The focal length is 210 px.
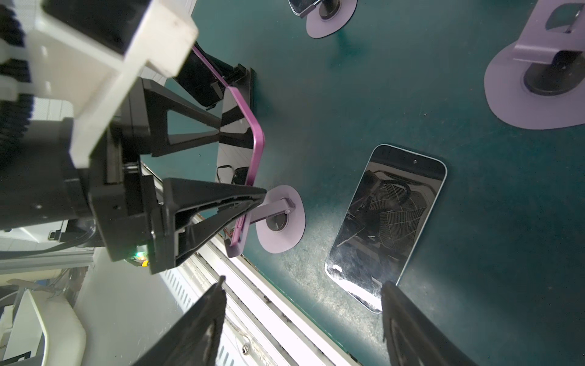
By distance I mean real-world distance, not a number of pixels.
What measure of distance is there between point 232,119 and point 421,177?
178 mm

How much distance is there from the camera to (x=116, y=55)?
0.09 m

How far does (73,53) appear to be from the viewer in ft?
0.27

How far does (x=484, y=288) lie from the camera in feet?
0.53

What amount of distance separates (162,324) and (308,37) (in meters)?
0.52

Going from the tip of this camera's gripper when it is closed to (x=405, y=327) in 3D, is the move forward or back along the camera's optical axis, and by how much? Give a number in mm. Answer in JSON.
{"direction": "back", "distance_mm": 22}

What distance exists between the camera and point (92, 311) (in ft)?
1.69

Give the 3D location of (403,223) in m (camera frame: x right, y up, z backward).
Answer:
(0.095, -0.042, -0.195)

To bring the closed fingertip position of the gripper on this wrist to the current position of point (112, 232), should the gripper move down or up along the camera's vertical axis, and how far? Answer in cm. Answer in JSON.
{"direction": "up", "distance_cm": 2.1}

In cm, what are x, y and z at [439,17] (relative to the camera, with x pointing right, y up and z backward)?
(14.8, 16.1, -22.3)

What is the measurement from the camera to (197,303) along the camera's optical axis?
0.251 ft

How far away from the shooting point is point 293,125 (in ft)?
0.99

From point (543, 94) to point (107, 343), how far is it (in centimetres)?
78.5

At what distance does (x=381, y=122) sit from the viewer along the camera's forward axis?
0.23 m

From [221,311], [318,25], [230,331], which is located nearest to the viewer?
[221,311]

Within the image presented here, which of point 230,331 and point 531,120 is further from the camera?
point 230,331

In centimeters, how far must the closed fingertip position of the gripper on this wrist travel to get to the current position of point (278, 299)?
19.2

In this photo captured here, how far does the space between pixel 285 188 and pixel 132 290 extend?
16.79 inches

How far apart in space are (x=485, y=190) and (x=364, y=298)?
14.1cm

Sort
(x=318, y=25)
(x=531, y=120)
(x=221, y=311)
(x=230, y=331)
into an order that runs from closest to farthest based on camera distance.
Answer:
(x=221, y=311)
(x=531, y=120)
(x=230, y=331)
(x=318, y=25)

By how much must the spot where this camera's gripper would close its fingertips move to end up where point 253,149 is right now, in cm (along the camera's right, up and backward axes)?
(-3.4, 6.8, -5.1)

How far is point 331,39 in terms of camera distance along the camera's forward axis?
298mm

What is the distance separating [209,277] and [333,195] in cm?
24.1

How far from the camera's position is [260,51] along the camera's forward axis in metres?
0.38

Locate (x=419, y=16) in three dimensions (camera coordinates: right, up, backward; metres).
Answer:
(0.133, 0.171, -0.235)

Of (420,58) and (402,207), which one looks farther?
(420,58)

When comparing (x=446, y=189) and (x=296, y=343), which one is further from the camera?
(x=296, y=343)
